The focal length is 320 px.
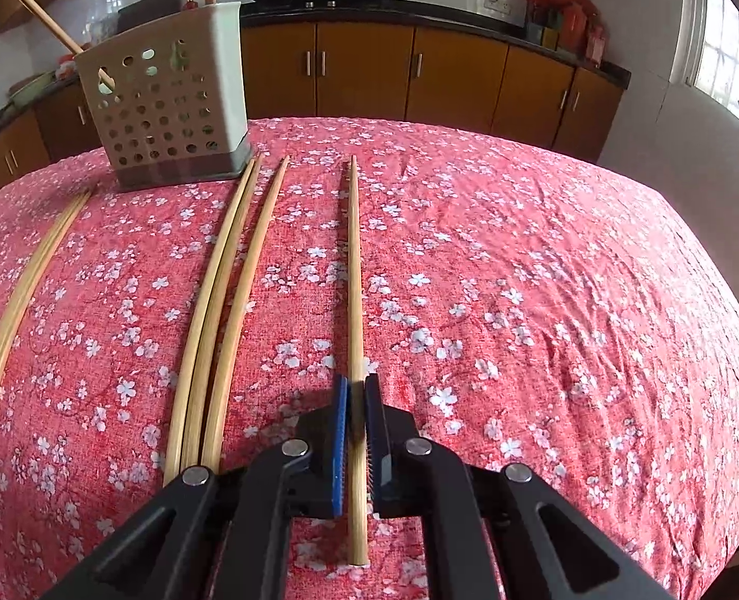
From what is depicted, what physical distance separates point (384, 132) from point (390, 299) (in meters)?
0.226

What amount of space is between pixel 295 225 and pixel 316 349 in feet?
0.297

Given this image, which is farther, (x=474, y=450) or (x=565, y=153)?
(x=565, y=153)

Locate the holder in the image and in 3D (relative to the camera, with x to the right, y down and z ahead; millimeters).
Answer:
[164,117], at (-154, -140, 179)

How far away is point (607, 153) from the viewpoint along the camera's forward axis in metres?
1.301

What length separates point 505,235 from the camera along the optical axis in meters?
0.214

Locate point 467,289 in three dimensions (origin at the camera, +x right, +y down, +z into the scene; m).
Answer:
(0.055, -0.006, 0.174)

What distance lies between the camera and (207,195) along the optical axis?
0.215 m

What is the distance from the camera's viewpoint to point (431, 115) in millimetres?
1250

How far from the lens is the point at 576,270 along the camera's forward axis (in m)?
0.197

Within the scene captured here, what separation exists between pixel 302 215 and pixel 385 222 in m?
0.054

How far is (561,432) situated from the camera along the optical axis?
0.123m

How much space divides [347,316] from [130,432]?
4.69 inches

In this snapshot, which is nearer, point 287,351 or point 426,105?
point 287,351

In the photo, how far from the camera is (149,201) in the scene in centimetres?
21.3

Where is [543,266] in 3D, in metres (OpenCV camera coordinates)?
(0.117, -0.022, 0.194)

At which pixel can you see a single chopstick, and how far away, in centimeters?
(355,278), 16.5 centimeters

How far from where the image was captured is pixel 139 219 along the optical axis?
7.71 inches

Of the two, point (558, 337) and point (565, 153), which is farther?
point (565, 153)
